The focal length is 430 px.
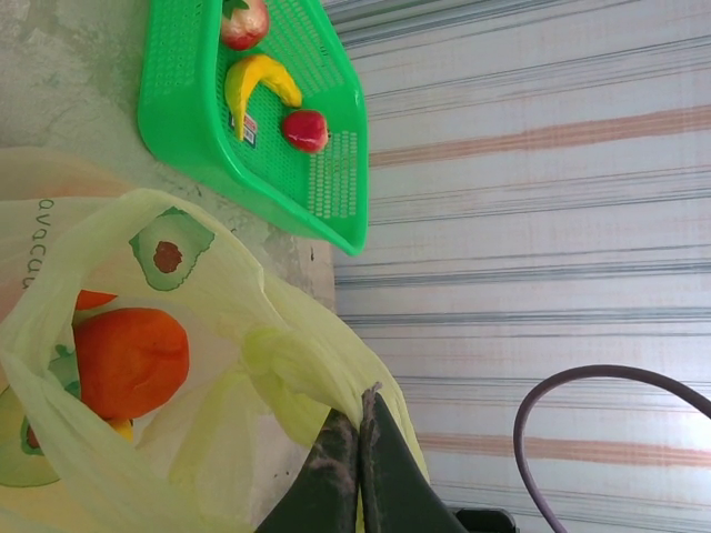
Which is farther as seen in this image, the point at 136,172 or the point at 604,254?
the point at 604,254

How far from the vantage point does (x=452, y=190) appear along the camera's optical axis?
0.763 metres

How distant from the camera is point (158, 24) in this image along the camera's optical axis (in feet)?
1.151

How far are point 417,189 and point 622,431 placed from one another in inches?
20.80

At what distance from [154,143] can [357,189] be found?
1.078ft

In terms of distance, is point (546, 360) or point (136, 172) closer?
point (136, 172)

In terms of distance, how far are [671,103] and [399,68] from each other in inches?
17.20

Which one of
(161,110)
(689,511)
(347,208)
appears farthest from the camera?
(689,511)

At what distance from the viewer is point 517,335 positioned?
0.743 metres

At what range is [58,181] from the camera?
27.6 cm

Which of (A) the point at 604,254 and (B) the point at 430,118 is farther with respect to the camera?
(B) the point at 430,118

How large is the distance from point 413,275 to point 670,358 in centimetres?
42.6

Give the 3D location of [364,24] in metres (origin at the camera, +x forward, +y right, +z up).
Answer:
(0.780, 0.025, 0.433)

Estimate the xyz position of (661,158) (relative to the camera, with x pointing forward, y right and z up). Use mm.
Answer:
(668, 484, 165)

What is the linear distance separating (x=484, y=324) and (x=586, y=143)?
341 millimetres

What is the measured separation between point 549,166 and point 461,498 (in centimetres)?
60.7

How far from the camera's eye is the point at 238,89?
1.476 ft

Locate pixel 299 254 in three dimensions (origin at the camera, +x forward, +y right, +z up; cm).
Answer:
(63.7, -7.6, 1.3)

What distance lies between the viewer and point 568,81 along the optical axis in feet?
2.301

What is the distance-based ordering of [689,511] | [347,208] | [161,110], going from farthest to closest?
1. [689,511]
2. [347,208]
3. [161,110]

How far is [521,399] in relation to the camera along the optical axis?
29.32 inches

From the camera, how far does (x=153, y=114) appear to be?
331 mm

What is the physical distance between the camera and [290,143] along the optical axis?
59.7 cm
